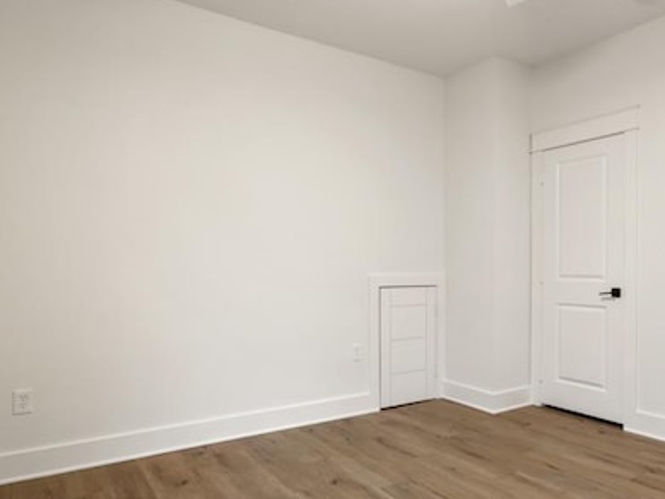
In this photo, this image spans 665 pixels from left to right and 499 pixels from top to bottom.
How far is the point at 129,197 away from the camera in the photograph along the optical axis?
3.23 meters

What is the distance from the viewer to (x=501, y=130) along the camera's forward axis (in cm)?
395

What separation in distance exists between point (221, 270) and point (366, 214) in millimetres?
1198

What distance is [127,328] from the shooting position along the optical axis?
3.19 metres

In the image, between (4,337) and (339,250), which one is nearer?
(4,337)

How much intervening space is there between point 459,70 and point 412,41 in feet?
2.26

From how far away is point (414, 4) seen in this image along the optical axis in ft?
10.5

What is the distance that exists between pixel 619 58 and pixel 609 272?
1.49 m

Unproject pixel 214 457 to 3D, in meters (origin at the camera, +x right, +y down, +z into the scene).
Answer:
(-0.67, 1.21, 3.12)

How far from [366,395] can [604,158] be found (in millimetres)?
2481

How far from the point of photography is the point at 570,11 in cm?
314

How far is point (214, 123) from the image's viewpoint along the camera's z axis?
137 inches

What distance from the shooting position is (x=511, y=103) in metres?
4.00

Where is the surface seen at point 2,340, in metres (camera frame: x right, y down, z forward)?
(-1.65, 0.47, 2.92)

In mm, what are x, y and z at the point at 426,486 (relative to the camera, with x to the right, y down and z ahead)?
(479, 1197, 2547)

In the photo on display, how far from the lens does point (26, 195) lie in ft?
9.85

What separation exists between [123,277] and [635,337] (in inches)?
127

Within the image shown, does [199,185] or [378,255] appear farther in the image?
[378,255]

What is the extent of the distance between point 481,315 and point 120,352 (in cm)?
250

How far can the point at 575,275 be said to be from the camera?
12.1 feet

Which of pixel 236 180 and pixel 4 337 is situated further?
pixel 236 180
